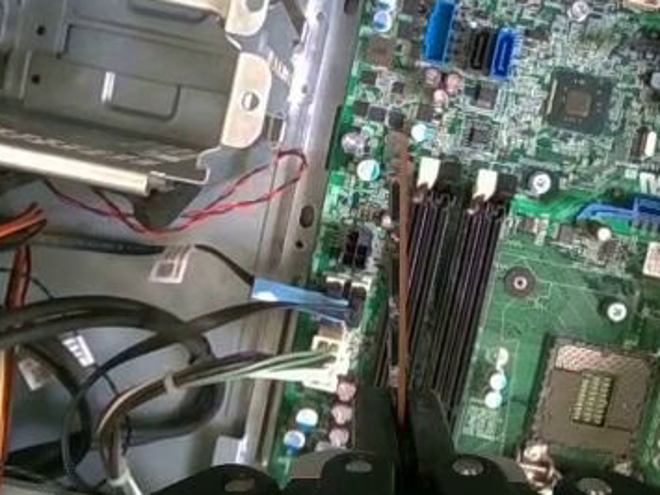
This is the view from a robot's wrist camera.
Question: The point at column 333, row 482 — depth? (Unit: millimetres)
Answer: The depth is 110 mm.

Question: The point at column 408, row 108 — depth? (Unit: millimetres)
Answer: The depth is 274 mm.

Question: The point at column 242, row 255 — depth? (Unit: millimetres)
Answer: The depth is 296 mm.

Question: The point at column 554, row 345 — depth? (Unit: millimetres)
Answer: The depth is 285 mm.

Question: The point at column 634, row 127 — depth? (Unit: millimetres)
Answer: The depth is 274 mm.

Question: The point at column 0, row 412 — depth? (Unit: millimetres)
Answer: The depth is 241 mm.

